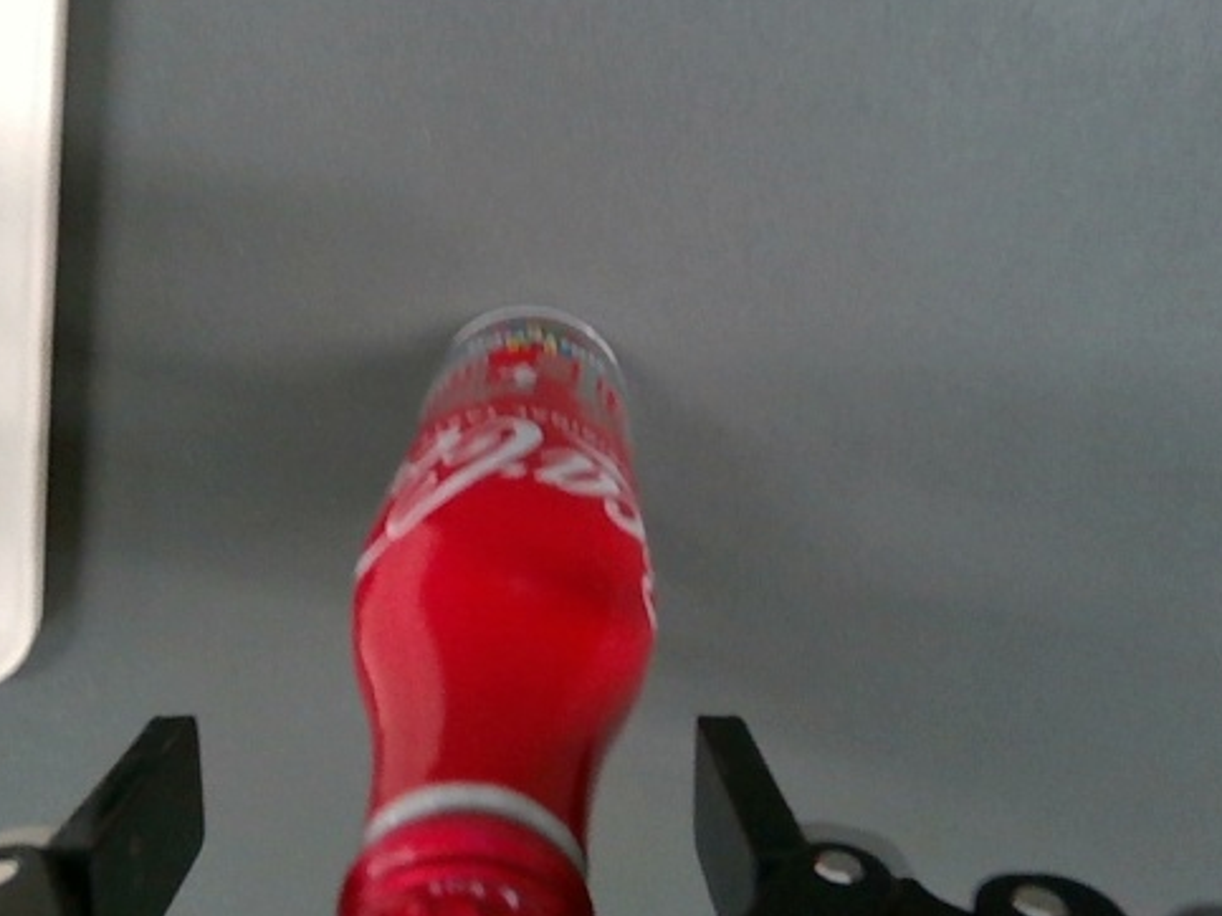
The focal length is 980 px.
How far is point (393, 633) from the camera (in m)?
0.14
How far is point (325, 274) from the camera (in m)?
0.26
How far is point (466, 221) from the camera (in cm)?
25.3
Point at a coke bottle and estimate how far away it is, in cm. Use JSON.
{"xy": [504, 613], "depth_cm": 13.8}
